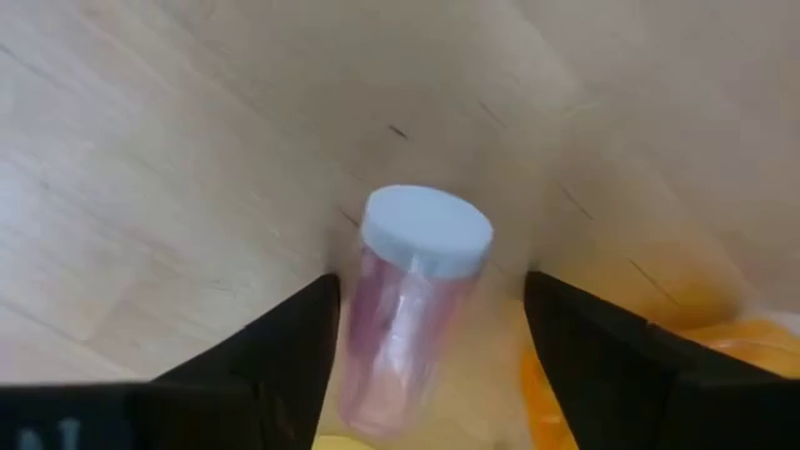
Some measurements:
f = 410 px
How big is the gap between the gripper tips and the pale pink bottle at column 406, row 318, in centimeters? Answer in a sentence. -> The pale pink bottle at column 406, row 318 is located 1.2 cm from the end effector's fingertips.
